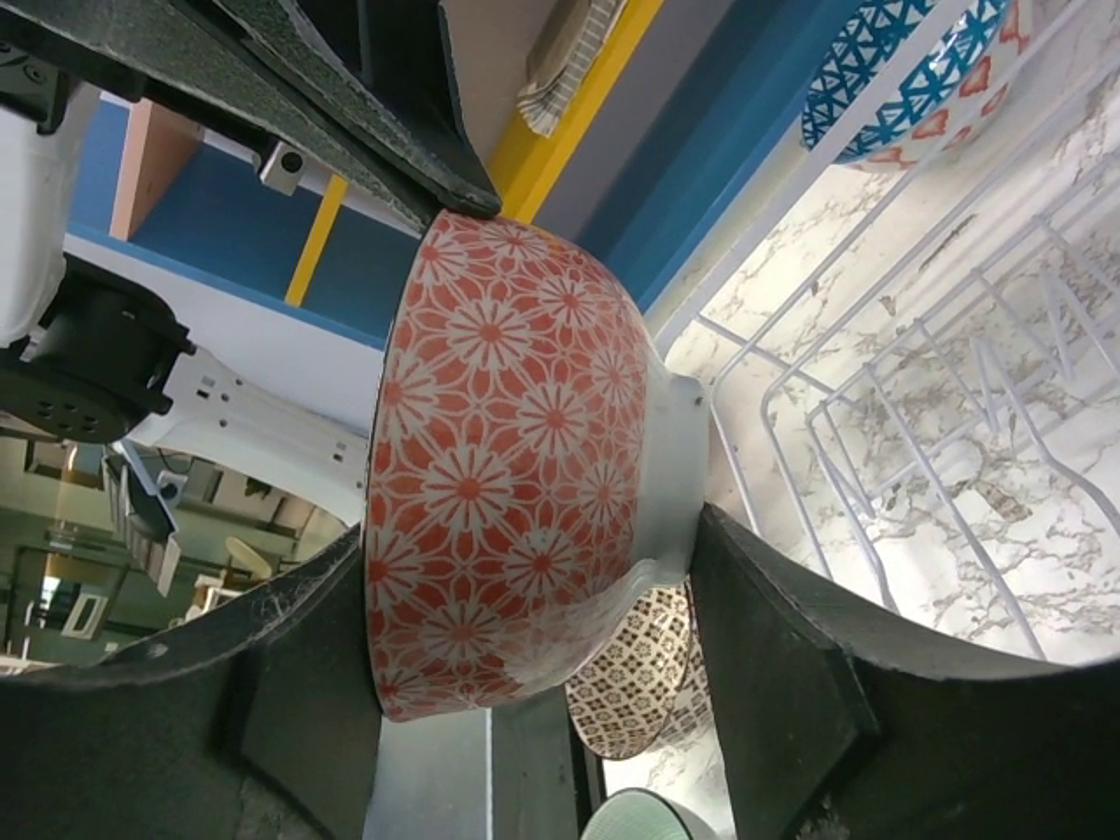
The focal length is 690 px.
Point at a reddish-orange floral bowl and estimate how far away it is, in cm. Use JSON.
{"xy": [538, 454], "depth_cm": 11.1}
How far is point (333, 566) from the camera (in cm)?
10.5
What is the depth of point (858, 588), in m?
0.324
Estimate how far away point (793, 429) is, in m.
0.396
